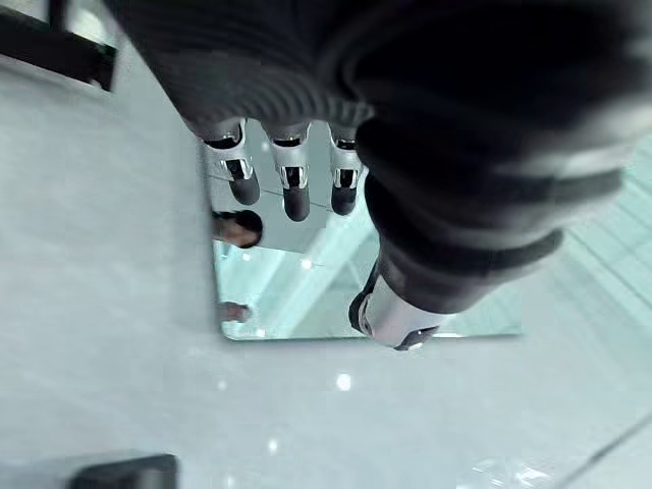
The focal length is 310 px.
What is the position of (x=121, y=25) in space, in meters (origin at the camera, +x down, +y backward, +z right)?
(-0.051, -0.068, -0.048)

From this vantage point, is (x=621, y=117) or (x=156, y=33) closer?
(x=621, y=117)

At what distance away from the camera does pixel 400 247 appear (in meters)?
0.083

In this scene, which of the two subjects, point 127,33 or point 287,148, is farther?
point 287,148

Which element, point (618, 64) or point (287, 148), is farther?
point (287, 148)

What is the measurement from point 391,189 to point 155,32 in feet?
0.208

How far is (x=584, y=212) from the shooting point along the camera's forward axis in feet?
0.204

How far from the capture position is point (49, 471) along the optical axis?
0.178m

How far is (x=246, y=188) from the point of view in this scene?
0.711 feet

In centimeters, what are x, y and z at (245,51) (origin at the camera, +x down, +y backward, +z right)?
(-4.7, -7.2, -2.1)

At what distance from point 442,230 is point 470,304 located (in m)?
0.041

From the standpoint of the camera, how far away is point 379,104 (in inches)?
2.40

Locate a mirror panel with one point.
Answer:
(307, 296)

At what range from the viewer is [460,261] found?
0.076m

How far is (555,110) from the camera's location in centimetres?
4.8

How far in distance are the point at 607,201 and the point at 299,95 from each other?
75 mm

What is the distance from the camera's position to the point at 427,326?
12.6 centimetres
